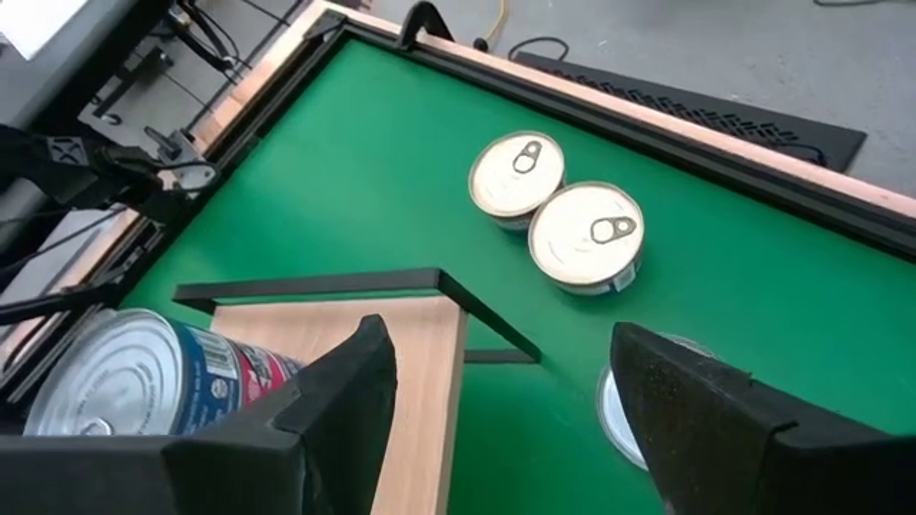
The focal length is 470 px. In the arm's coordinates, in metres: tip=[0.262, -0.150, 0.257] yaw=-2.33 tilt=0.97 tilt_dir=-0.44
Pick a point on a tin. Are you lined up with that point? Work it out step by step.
Tin: at (608, 417)
Spot straight below the gripper: (637, 465)
Error right in the picture ≈ -0.009 m
Error up in the picture ≈ 0.027 m
Picture right, in the arm's axes = (cos(yaw), sin(yaw)) = (cos(-2.33), sin(-2.33)) = (-0.688, -0.725)
Picture up, in the arm's axes = (-sin(yaw), cos(yaw)) = (0.725, -0.688)
Move = error right × picture right + error up × picture up = -0.009 × (-0.688, -0.725) + 0.027 × (0.725, -0.688) = (0.026, -0.012) m
Target = tip + move = (0.262, -0.150) + (0.026, -0.012) = (0.288, -0.162) m
Length of the move = √(0.026² + (-0.012)²) = 0.029 m
Lined up (within 0.02 m)? 0.029 ≥ 0.02, so no
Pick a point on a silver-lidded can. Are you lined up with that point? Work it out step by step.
Silver-lidded can: at (520, 169)
Spot straight below the gripper: (637, 465)
Error right in the picture ≈ -0.048 m
Error up in the picture ≈ 0.234 m
Picture right, in the arm's axes = (cos(yaw), sin(yaw)) = (cos(-2.33), sin(-2.33)) = (-0.688, -0.725)
Picture up, in the arm's axes = (-sin(yaw), cos(yaw)) = (0.725, -0.688)
Move = error right × picture right + error up × picture up = -0.048 × (-0.688, -0.725) + 0.234 × (0.725, -0.688) = (0.203, -0.126) m
Target = tip + move = (0.262, -0.150) + (0.203, -0.126) = (0.465, -0.276) m
Length of the move = √(0.203² + (-0.126)²) = 0.239 m
Lined up (within 0.02 m)? 0.239 ≥ 0.02, so no
